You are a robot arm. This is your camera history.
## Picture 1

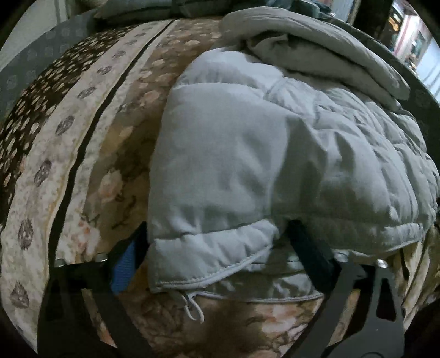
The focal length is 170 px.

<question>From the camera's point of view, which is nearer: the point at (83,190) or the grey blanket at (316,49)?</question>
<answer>the point at (83,190)</answer>
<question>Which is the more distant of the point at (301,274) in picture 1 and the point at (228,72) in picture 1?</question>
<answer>the point at (228,72) in picture 1</answer>
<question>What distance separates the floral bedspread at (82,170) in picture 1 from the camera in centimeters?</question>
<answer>15.3 centimeters</answer>
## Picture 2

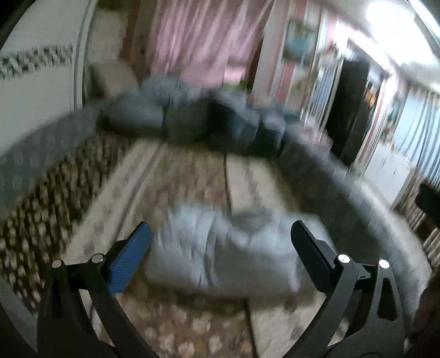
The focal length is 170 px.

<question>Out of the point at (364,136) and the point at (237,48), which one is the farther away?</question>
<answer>the point at (364,136)</answer>
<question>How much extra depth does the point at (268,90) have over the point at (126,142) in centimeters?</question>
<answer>84.7 centimeters</answer>
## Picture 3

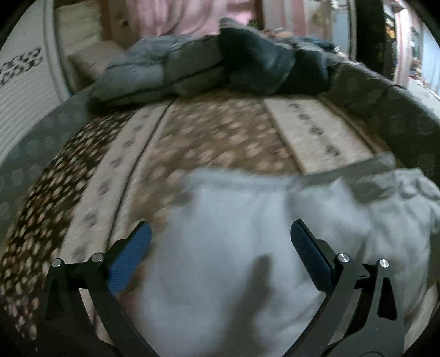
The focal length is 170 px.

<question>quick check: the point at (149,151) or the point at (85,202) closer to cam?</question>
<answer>the point at (85,202)</answer>
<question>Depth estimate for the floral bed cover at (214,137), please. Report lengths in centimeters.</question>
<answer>46.0 centimeters</answer>
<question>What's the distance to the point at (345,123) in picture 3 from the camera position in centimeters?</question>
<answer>46.8 centimeters</answer>
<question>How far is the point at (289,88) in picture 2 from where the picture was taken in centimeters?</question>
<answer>183.7 centimeters</answer>
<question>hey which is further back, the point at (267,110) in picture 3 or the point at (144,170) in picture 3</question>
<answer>the point at (267,110) in picture 3</answer>
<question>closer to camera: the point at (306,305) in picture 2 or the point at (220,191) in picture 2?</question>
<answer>the point at (306,305) in picture 2</answer>
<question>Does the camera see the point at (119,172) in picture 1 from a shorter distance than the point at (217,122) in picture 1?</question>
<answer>no</answer>
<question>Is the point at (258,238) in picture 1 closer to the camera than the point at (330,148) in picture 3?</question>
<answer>yes</answer>
